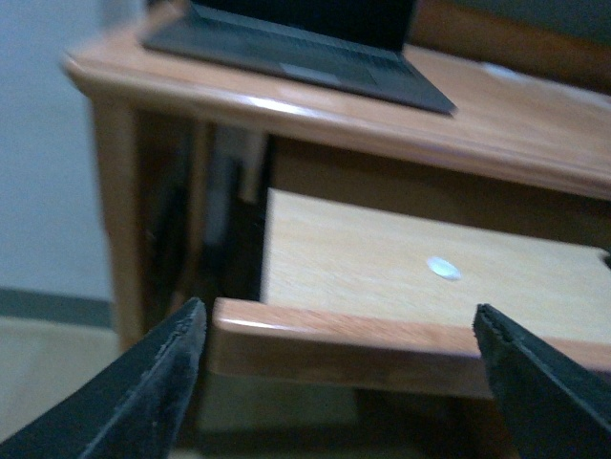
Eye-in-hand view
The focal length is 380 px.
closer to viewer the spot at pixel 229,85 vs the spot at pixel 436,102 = the spot at pixel 229,85
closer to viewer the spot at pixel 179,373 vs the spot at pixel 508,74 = the spot at pixel 179,373
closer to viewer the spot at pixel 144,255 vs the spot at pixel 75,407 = the spot at pixel 75,407
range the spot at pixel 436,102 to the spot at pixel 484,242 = 14.2 cm
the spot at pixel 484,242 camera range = 36.3 cm
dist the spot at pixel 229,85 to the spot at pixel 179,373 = 26.1 cm
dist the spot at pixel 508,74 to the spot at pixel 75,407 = 83.9 cm
